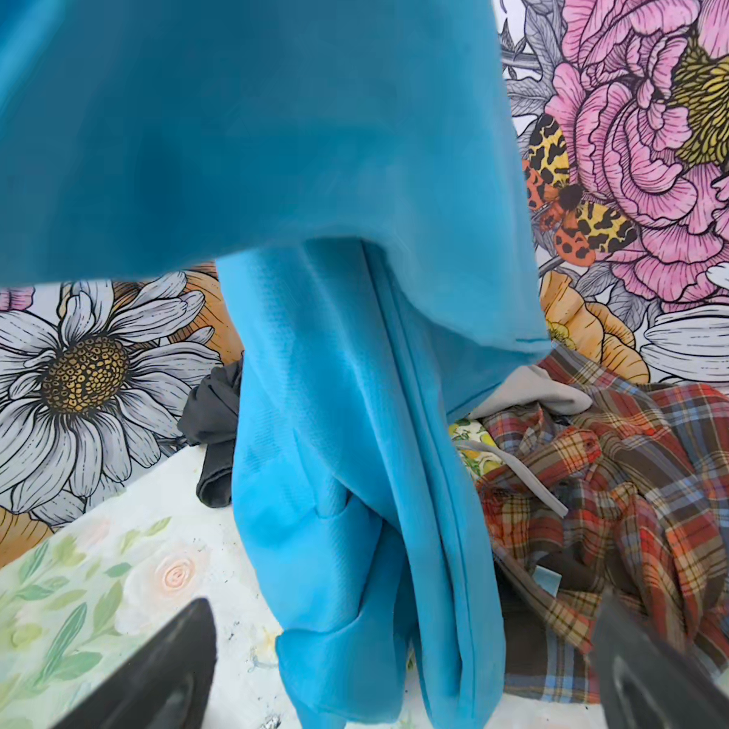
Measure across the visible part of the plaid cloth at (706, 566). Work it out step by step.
Real size ≈ 25.7 cm
Edge pixels: (681, 384), (721, 671)
Apparent size = sqrt((721 - 681)^2 + (671 - 384)^2) = 290 px
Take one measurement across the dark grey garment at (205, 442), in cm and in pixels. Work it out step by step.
Real size ≈ 15.5 cm
Edge pixels: (201, 501), (212, 369)
Apparent size = sqrt((212 - 201)^2 + (501 - 369)^2) = 132 px
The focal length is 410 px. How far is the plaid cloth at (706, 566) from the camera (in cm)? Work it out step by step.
Depth = focal length * real size / apparent size = 410 * 25.7 / 290 = 36.3 cm
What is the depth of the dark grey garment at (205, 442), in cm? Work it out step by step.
Depth = focal length * real size / apparent size = 410 * 15.5 / 132 = 48.1 cm
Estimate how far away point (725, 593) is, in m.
0.300
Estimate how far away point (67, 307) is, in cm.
48.1
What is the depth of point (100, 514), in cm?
51.1
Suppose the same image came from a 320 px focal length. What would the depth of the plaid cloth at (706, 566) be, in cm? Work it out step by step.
Depth = focal length * real size / apparent size = 320 * 25.7 / 290 = 28.4 cm
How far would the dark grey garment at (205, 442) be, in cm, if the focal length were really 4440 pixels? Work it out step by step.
Depth = focal length * real size / apparent size = 4440 * 15.5 / 132 = 521.4 cm
